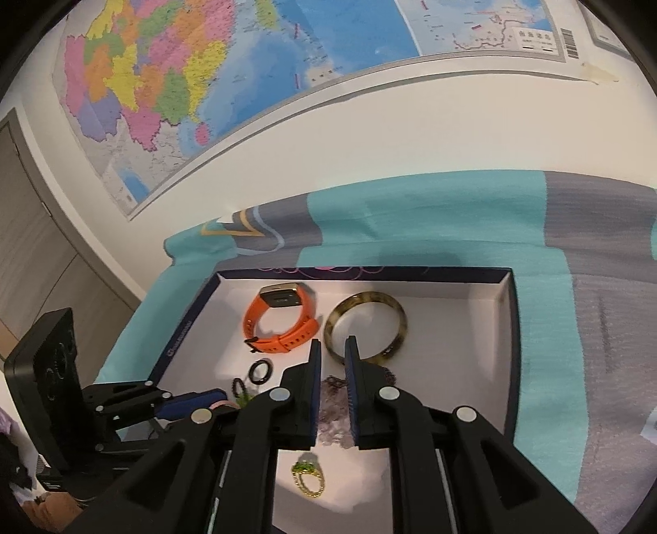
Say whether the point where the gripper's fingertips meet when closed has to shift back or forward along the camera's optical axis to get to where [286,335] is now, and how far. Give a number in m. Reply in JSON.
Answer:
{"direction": "forward", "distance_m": 0.057}

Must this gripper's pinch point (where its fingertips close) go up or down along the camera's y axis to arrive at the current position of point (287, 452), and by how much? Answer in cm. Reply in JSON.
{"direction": "down", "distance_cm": 7.5}

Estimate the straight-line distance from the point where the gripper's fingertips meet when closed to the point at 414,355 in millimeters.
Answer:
60

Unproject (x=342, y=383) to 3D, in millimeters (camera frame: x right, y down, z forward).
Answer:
(8, 65, 157)

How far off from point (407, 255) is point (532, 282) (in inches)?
4.60

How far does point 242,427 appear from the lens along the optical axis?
0.198 ft

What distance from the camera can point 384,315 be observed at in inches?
7.21

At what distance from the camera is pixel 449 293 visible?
0.534 ft

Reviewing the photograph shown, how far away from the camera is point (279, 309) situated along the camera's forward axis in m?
0.23

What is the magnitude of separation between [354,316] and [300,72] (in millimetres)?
231

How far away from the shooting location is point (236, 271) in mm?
267

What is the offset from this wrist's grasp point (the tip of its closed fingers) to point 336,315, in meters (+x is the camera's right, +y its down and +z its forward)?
(0.004, -0.012, 0.067)

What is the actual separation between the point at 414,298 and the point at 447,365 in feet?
0.19

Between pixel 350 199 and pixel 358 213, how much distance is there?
0.69 inches

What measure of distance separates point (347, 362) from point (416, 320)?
8.5 centimetres

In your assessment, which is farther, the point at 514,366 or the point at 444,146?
the point at 444,146

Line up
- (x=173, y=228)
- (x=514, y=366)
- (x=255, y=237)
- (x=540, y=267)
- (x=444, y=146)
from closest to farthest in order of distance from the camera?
(x=514, y=366) → (x=540, y=267) → (x=444, y=146) → (x=255, y=237) → (x=173, y=228)

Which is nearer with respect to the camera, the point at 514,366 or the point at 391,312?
the point at 514,366

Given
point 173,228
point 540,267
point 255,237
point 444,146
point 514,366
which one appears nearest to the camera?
point 514,366

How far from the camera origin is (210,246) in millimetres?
422

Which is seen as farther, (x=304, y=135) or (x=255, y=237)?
(x=255, y=237)

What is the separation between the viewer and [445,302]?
0.544 feet

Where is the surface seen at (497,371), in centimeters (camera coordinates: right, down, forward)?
(10.0, 5.2, 12.0)

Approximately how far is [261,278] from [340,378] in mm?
136

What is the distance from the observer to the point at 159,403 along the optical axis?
5.54 inches

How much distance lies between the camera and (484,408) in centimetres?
11.0

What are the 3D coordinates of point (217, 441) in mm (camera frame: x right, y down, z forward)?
(-35, 49, 61)
